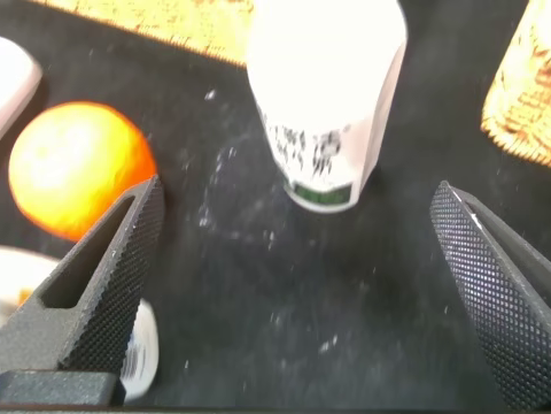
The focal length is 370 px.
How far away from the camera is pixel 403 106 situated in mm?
237

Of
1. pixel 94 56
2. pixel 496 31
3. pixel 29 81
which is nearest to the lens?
pixel 496 31

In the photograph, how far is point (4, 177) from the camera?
265mm

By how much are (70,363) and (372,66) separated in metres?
0.11

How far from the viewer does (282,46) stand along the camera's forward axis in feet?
0.41

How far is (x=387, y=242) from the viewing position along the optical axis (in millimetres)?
209

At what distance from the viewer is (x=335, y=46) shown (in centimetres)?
11.6

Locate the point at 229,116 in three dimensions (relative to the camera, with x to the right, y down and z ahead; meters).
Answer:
(-0.032, -0.061, 0.253)

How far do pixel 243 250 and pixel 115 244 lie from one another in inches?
4.98

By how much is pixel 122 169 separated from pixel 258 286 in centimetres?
9.6

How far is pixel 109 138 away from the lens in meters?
0.19

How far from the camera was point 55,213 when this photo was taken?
18.1 cm

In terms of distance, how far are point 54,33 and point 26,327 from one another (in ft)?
1.05

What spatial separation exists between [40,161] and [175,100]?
0.363 ft

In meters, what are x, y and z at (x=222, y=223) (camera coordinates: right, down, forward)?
(-0.033, 0.010, 0.227)

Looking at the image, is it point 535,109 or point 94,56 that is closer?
point 535,109

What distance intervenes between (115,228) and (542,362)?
0.10m

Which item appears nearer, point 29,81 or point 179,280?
point 179,280

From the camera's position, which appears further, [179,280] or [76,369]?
[179,280]

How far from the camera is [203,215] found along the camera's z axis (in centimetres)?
23.1

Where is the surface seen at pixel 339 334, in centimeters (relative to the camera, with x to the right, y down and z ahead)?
(3.3, 6.7, 19.6)

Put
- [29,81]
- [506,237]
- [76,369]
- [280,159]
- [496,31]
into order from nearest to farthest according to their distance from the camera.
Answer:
[76,369] < [506,237] < [280,159] < [496,31] < [29,81]

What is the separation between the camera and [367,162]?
177 millimetres
